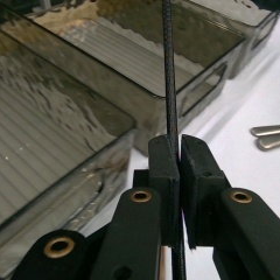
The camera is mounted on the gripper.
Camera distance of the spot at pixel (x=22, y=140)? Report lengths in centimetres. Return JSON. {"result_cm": 24.4}
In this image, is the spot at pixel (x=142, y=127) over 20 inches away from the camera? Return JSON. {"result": false}
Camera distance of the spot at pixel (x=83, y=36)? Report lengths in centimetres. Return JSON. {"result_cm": 37.5}
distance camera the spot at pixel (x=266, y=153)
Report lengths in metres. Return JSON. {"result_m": 0.264}
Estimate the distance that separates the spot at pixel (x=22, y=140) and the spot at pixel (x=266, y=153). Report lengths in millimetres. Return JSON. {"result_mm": 247}
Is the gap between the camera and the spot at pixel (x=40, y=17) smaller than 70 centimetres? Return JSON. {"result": true}
